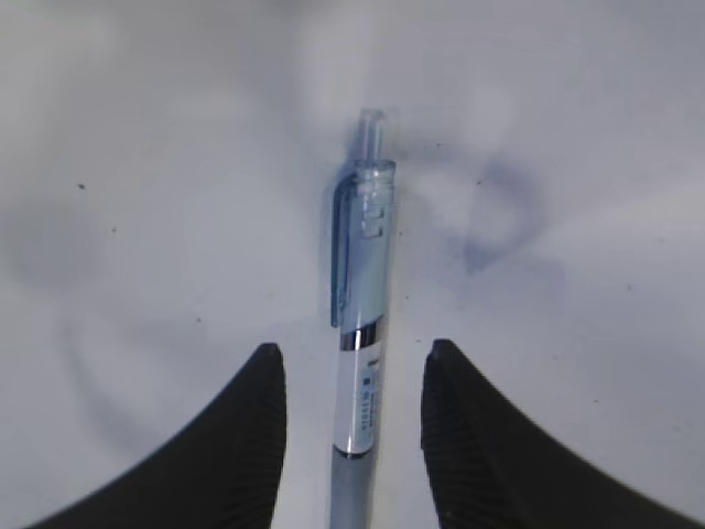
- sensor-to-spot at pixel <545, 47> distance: 12.8cm
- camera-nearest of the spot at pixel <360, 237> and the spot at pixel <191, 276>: the spot at pixel <360, 237>
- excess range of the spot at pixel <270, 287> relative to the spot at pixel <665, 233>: 2.5cm
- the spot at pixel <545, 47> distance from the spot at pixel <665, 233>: 5.4cm
